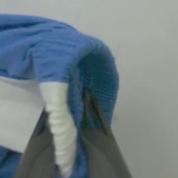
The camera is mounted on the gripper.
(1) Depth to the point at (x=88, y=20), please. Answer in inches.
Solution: 8.6 inches
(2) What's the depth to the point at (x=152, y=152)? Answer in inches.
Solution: 10.7 inches
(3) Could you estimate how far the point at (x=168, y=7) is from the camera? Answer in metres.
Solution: 0.206 metres
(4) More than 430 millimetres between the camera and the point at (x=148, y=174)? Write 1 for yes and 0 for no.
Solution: 0
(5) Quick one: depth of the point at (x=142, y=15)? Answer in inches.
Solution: 8.3 inches
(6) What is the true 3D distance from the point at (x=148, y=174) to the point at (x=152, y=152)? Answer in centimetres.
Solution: 3.5 centimetres
